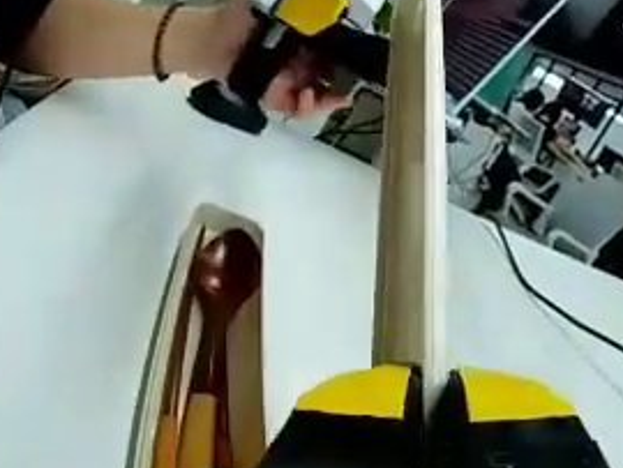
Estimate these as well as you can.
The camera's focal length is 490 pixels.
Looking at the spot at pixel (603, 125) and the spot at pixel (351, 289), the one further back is the spot at pixel (603, 125).
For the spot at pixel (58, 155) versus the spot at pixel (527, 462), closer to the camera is the spot at pixel (527, 462).
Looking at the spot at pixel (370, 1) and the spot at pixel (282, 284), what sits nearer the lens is the spot at pixel (370, 1).
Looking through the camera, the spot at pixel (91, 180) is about 0.324 metres away.
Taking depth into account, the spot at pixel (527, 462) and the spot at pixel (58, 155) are 0.346 metres apart.
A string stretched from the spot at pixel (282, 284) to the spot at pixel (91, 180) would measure 0.156 metres.
